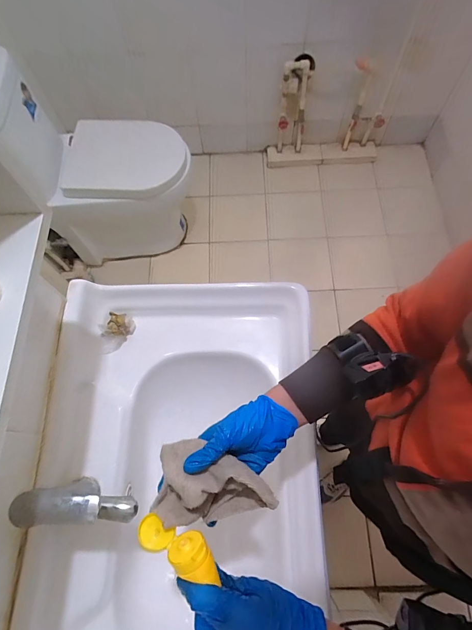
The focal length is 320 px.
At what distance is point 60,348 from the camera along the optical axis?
60.4 cm

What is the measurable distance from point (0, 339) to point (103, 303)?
358 mm

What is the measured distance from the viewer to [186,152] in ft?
4.952

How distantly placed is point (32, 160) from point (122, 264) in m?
0.571

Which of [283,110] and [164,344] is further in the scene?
[283,110]

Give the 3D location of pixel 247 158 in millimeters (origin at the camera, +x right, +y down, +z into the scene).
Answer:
(73, -961, 2129)

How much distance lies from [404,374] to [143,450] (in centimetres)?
52.1

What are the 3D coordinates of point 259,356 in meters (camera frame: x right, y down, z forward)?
(0.051, 0.094, 0.685)

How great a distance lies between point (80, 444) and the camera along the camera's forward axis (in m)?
0.574

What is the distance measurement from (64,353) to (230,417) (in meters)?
0.403

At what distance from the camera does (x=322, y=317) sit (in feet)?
5.600

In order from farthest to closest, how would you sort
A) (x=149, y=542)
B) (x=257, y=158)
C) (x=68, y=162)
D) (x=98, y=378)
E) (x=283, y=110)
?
(x=257, y=158), (x=283, y=110), (x=68, y=162), (x=98, y=378), (x=149, y=542)

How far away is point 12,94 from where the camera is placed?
1213mm

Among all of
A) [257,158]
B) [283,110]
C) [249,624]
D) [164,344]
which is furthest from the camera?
[257,158]

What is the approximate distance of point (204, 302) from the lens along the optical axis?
27.52 inches

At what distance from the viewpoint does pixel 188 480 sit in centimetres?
31.7

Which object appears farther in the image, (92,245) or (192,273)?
(192,273)

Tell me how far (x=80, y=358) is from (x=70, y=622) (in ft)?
1.467

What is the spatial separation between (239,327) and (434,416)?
451 millimetres

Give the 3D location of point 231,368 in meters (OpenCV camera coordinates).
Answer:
(-0.011, 0.121, 0.688)

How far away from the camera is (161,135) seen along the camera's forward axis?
59.18 inches

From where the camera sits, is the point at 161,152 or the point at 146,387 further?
the point at 161,152

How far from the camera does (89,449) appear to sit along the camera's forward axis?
22.83 inches
